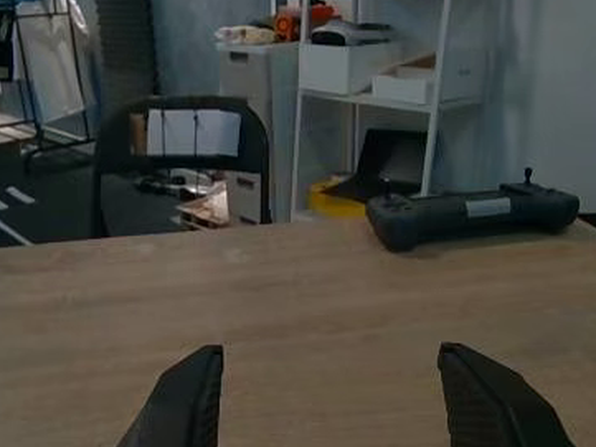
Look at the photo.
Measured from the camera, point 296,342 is 47.9 cm away.
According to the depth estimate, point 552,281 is 56.9 cm from the camera.
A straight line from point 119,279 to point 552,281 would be 37.3 cm long.
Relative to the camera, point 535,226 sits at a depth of 69.3 cm.
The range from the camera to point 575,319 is 50.2 cm.
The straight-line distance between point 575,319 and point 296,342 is 20.8 cm.
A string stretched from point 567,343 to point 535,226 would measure 24.6 cm.
